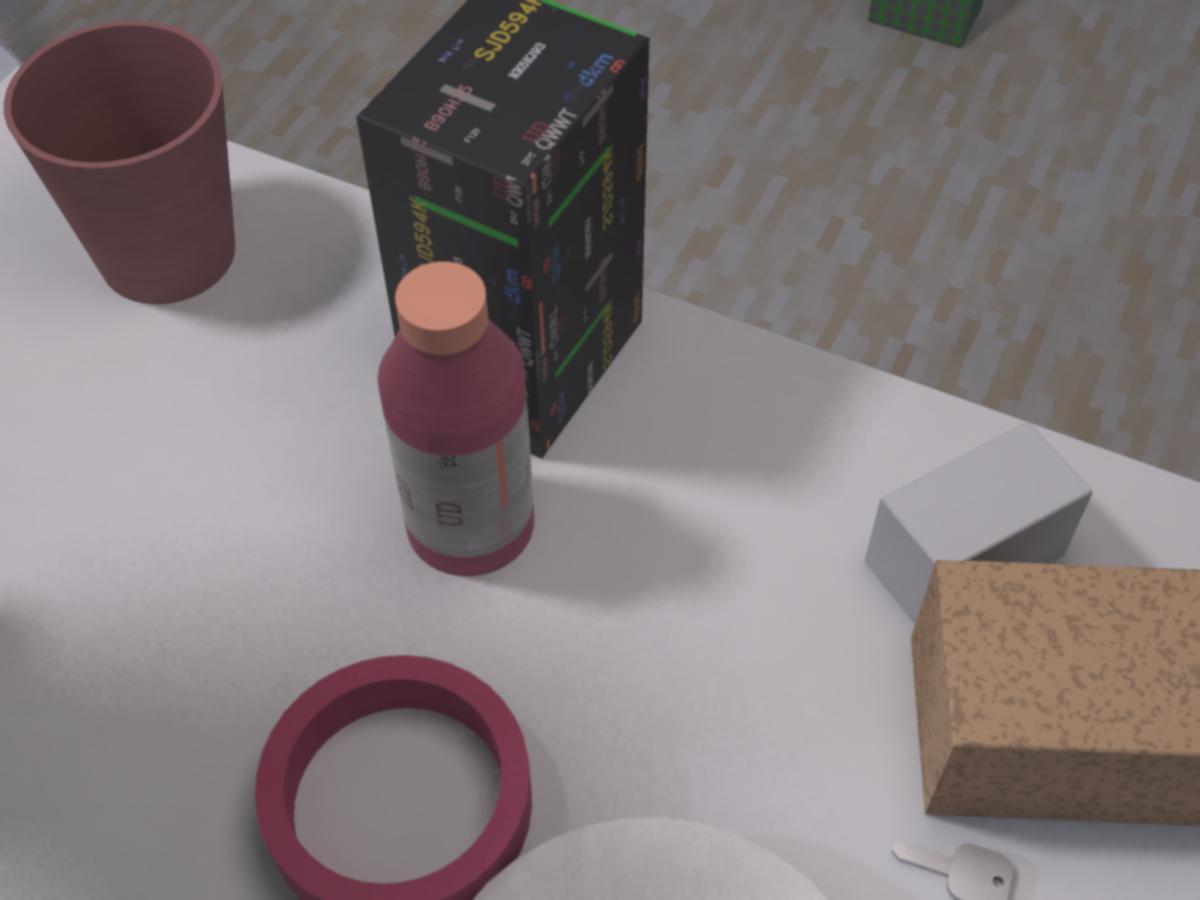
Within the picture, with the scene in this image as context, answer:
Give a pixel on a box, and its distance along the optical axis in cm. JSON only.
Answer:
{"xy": [522, 184], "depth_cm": 52.3}

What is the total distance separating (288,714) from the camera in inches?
22.00

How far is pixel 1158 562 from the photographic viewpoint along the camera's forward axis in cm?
62.2

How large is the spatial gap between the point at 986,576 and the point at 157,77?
411mm

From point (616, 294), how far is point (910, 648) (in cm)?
18.7

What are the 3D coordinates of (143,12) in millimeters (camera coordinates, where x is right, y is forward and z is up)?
(-664, 2276, 637)

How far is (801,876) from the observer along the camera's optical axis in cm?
53.3

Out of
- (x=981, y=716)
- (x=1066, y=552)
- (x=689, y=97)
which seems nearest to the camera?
(x=981, y=716)

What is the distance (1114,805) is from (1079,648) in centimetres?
6.0

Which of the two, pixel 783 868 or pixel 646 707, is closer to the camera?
pixel 783 868

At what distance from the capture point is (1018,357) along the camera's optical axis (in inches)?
74.66

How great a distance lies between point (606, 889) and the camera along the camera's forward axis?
53.6 cm

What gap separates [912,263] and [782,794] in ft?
4.93

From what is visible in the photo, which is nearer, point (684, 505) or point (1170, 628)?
point (1170, 628)

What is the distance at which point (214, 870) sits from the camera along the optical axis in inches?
21.67

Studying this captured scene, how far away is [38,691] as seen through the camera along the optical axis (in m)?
0.59

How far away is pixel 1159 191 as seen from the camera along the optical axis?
6.749 ft

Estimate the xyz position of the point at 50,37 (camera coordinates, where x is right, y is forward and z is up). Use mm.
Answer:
(-789, 2245, 592)
